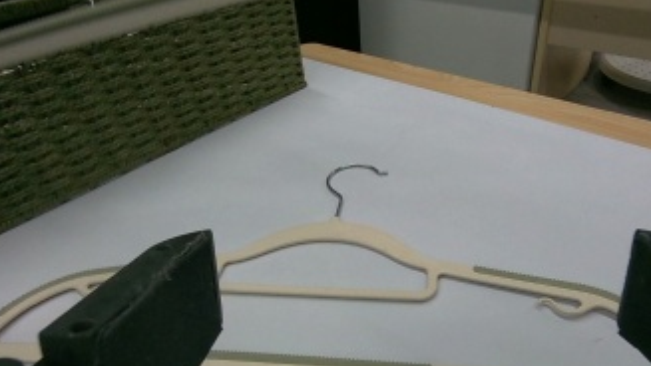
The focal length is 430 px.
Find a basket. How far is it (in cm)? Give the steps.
Location: (80, 114)
Endpoints: (88, 46), (143, 162)
Apparent span = √((143 − 88)² + (162 − 46)²) = 128 px
Real span ≈ 10.8 cm
Distance = focal length × real span ÷ apparent span = 430 × 10.8 ÷ 128 = 36.3 cm
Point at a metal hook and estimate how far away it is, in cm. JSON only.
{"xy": [353, 166], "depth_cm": 39.0}
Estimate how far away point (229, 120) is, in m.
0.471
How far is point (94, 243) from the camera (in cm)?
33.3
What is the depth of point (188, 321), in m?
0.079
